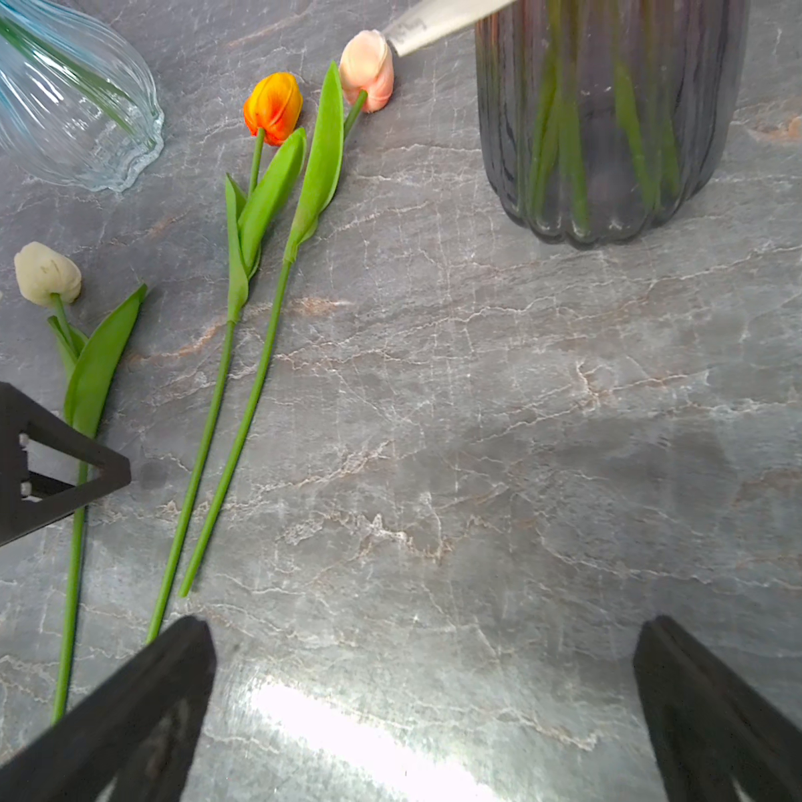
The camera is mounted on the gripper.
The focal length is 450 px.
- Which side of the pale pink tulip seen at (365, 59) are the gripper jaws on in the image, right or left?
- right
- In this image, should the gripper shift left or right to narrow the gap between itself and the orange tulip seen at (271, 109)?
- left
